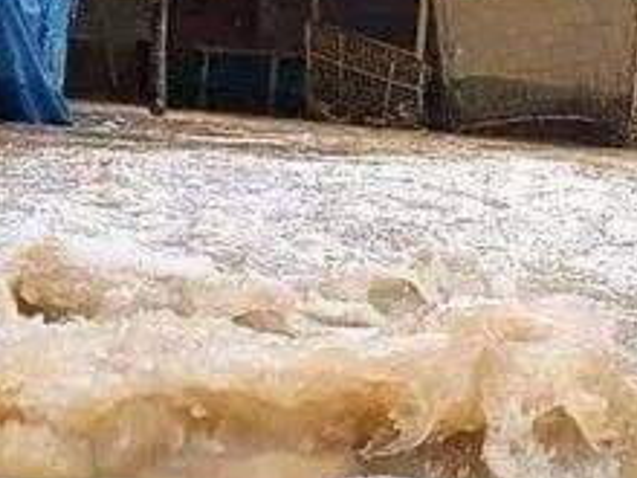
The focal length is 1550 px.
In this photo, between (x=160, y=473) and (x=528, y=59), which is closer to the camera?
(x=160, y=473)

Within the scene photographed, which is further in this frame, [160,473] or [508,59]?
[508,59]

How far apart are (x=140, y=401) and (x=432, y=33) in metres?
12.2

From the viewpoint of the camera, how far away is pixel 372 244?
200 inches

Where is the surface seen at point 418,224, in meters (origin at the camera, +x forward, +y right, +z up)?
(5.95, 0.38, 0.06)

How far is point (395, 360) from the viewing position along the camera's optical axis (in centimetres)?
255

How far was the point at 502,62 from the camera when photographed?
46.1 ft

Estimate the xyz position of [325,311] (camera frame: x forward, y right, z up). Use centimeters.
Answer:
(341, 2, -16)

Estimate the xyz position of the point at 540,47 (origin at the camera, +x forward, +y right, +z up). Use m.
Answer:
(13.98, 2.01, 1.73)

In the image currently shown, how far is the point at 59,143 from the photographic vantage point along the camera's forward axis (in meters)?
9.14

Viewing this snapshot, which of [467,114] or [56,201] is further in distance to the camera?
[467,114]

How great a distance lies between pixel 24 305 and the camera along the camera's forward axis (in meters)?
3.33

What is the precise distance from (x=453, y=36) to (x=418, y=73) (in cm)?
47

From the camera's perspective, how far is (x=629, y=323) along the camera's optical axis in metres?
3.72

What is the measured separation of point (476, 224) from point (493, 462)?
12.6 ft

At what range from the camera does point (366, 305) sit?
3.59 meters

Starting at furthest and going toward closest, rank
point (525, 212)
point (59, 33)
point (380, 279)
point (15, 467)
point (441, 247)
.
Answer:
1. point (59, 33)
2. point (525, 212)
3. point (441, 247)
4. point (380, 279)
5. point (15, 467)

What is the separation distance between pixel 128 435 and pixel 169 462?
77 millimetres

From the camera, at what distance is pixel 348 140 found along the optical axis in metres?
11.7

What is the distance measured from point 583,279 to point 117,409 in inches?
95.0

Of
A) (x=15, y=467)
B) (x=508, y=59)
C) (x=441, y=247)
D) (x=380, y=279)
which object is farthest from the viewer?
(x=508, y=59)

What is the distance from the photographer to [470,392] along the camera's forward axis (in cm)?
245

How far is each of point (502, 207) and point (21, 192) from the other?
2204 mm
